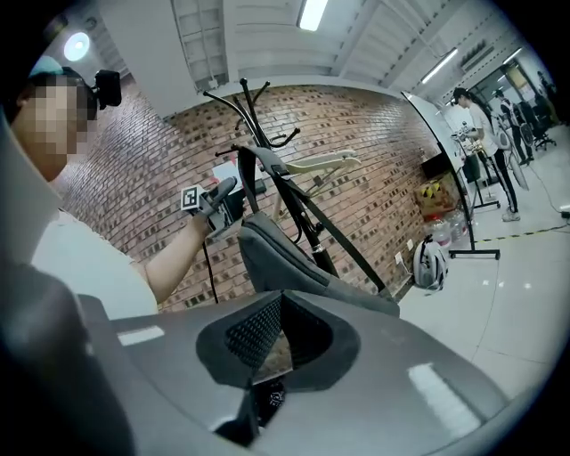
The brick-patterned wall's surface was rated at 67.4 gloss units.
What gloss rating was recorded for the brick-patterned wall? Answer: 67.4 gloss units
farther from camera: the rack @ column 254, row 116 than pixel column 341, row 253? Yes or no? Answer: No
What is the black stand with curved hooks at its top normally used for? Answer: Hanging coats and bags
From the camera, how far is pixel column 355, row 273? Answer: 91.2 cm from the camera.
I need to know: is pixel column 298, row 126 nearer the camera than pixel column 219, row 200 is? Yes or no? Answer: No
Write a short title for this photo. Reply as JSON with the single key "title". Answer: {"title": "Gripper Work Beside a Brick Wall"}
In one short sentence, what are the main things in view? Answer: A coat stand with a grey bag, a brick wall, several people, a whiteboard on a stand, a backpack on the floor and ceiling lights are in view.
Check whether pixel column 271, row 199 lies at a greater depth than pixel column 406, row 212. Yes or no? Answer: No
